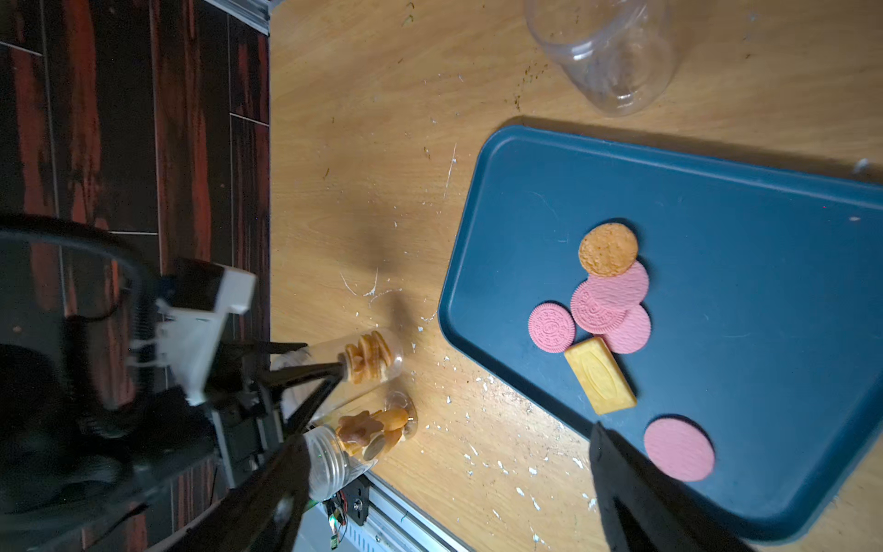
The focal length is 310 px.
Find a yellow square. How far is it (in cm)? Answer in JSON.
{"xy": [593, 365], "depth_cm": 25.4}
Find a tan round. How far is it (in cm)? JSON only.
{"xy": [608, 248], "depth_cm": 24.6}
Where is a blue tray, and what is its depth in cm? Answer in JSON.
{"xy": [761, 257], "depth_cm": 20.0}
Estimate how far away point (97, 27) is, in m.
0.469
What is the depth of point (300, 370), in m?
0.259
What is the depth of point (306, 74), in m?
0.510
